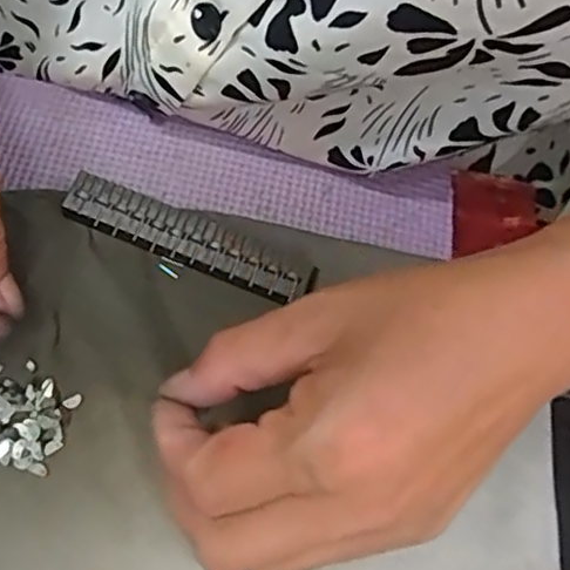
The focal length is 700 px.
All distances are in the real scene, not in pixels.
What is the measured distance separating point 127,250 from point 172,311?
0.030 m

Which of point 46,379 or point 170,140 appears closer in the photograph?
point 46,379

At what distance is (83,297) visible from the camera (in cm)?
25.4

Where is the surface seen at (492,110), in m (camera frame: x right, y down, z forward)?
(0.069, -0.060, 0.246)

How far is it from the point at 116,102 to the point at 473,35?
15.8 cm

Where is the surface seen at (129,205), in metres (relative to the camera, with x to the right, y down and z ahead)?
(-0.061, -0.031, 0.265)

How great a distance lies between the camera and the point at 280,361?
20.5cm

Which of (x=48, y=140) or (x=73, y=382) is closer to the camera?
(x=73, y=382)

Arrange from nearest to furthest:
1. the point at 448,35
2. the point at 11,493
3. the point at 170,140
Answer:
the point at 448,35, the point at 11,493, the point at 170,140

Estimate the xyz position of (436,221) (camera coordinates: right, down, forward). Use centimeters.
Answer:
(6.3, -2.8, 30.8)

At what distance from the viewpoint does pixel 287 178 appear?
0.982ft

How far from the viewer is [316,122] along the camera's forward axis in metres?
0.275

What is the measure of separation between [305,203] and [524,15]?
0.407ft

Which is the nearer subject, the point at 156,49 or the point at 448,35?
the point at 448,35

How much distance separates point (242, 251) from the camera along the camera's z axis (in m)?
0.269

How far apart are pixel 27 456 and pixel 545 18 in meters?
0.206

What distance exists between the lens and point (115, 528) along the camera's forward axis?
232mm

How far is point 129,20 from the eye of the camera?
0.247 m

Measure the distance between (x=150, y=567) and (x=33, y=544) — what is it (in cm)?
3.9

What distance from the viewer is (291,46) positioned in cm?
21.6

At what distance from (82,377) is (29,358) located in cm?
2.0

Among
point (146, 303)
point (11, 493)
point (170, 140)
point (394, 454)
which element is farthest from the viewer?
point (170, 140)

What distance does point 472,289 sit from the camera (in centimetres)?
19.2
